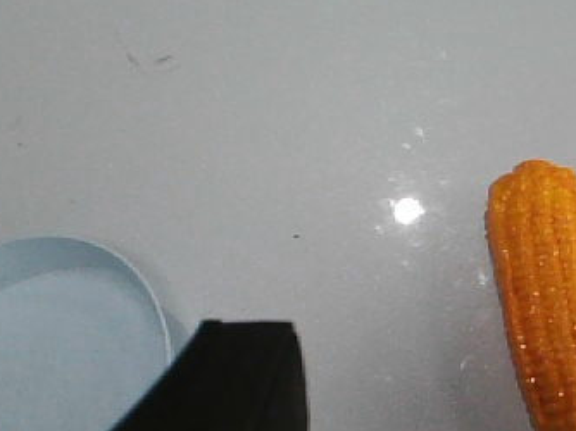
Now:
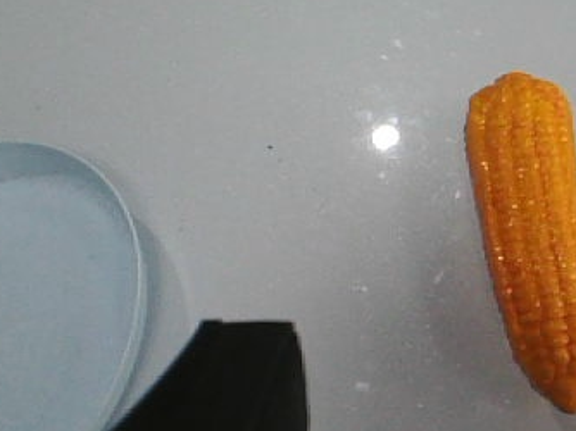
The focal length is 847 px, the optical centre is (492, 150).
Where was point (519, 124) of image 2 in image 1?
[539, 212]
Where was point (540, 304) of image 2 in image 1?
[564, 393]
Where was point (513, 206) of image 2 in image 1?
[534, 293]
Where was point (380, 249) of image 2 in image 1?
[404, 337]
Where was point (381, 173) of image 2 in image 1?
[405, 260]
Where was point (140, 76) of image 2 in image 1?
[171, 169]
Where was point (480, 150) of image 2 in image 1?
[501, 238]
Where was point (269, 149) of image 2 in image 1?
[295, 238]
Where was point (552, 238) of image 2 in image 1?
[574, 326]
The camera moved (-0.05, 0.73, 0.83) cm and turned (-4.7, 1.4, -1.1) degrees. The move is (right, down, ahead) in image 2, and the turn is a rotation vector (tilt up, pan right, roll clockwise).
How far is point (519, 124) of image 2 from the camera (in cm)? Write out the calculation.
Same point in image 1: (539, 212)
Lens distortion: small
Without the rotation = (539, 212) rotated by (4.7, -1.4, 1.1) degrees = (518, 143)
Disparity in y = 143 - 124 = 19 px
Pixels from centre = 143 - 150 = -7 px
Depth = (focal length * move down - pixels from centre * move ahead) / disparity = (847 * 0.73 - (-7) * 0.83) / 19 = (618.31 - (-5.81)) / 19 = 624.12 / 19 = 32.8 cm
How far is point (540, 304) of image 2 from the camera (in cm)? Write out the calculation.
Same point in image 1: (564, 393)
Lens distortion: small
Without the rotation = (564, 393) rotated by (4.7, -1.4, 1.1) degrees = (538, 320)
Disparity in y = 320 - 304 = 16 px
Pixels from centre = 320 - 150 = 170 px
Depth = (focal length * move down - pixels from centre * move ahead) / disparity = (847 * 0.73 - 170 * 0.83) / 16 = (618.31 - 141.1) / 16 = 477.21 / 16 = 29.8 cm
